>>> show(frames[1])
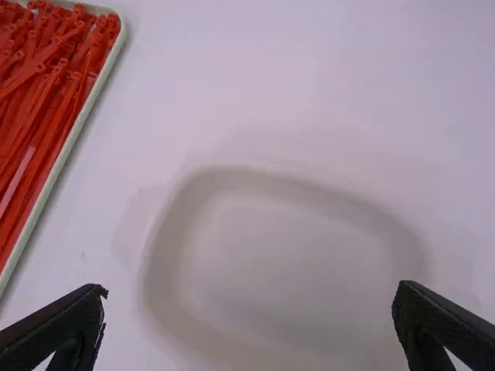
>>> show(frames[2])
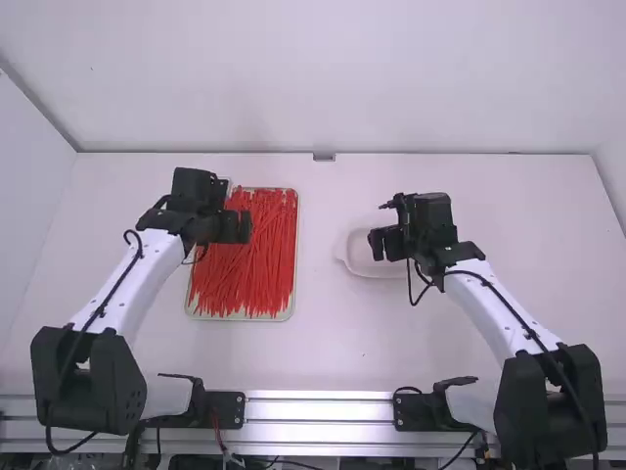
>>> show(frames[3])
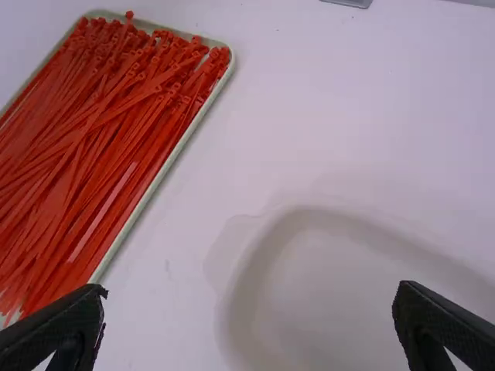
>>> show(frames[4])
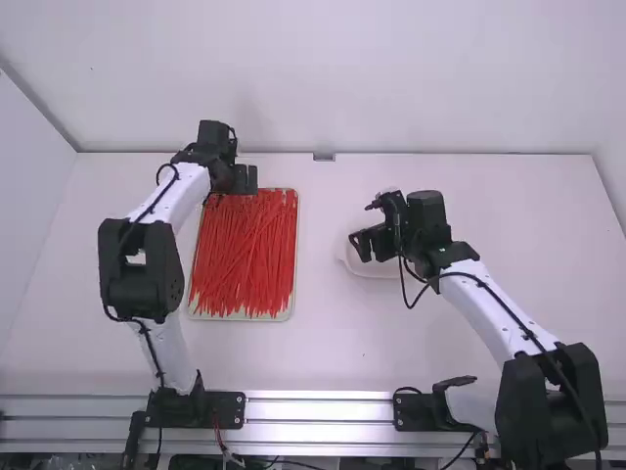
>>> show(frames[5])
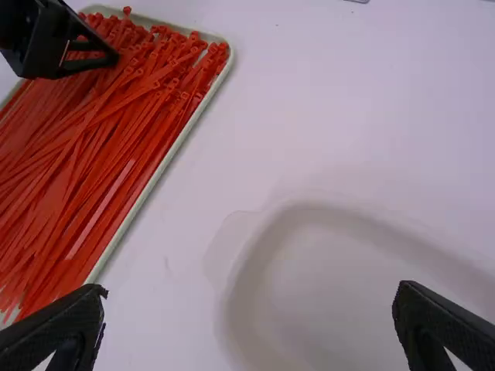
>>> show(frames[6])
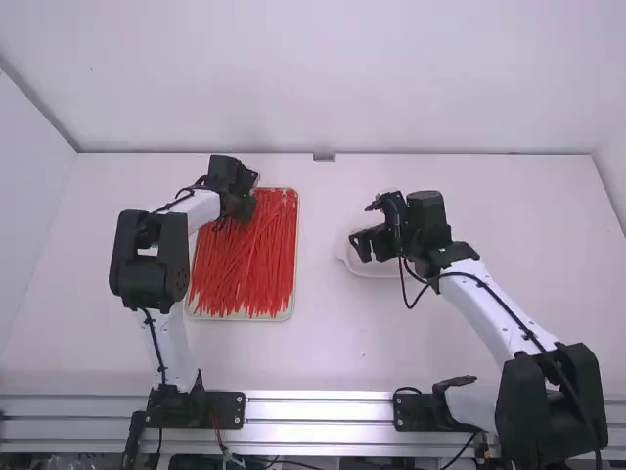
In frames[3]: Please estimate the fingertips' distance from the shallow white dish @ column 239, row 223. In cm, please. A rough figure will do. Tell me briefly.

Distance is 18 centimeters.

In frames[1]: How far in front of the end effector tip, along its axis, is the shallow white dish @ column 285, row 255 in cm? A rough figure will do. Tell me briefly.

Close to 12 centimeters.

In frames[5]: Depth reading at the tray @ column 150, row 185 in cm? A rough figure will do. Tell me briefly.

Looks like 30 centimeters.

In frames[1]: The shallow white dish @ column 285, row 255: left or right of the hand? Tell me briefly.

My answer: right.

